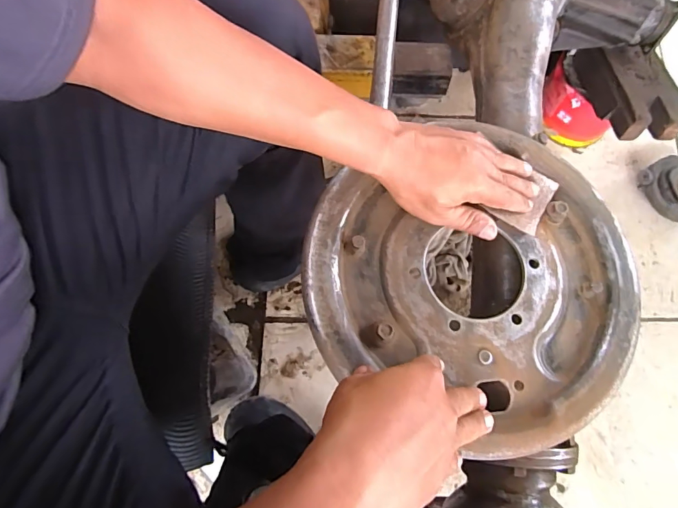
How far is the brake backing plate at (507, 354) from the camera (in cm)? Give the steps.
Edges: (469, 120), (469, 459)
True size ≈ 30.3 cm
Apparent size = 459 - 120 = 339 px
Focal length ≈ 420 px
Depth = focal length * true size / apparent size = 420 * 30.3 / 339 = 37.5 cm
